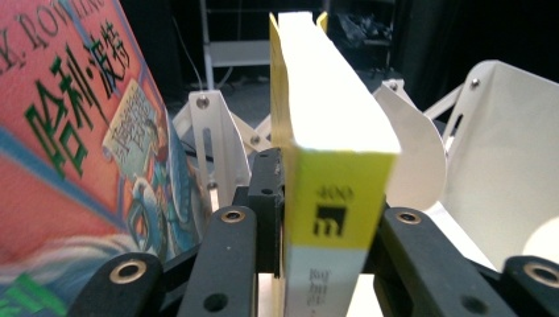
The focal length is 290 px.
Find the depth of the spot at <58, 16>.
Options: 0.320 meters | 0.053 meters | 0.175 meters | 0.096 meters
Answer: 0.096 meters
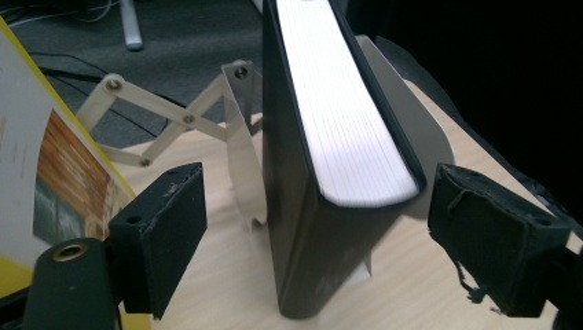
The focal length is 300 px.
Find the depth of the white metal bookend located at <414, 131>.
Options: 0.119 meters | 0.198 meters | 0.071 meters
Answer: 0.198 meters
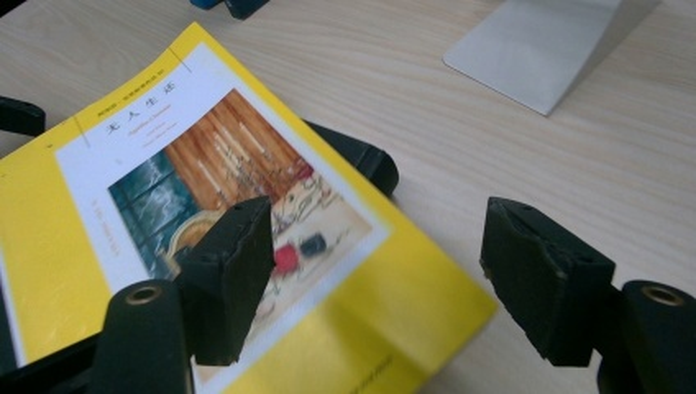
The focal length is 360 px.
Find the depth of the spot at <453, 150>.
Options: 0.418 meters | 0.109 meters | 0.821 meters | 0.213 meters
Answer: 0.213 meters
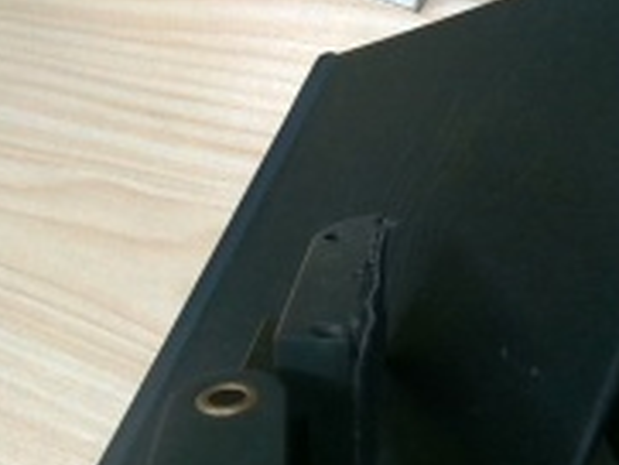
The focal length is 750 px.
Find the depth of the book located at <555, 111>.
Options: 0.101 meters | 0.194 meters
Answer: 0.101 meters
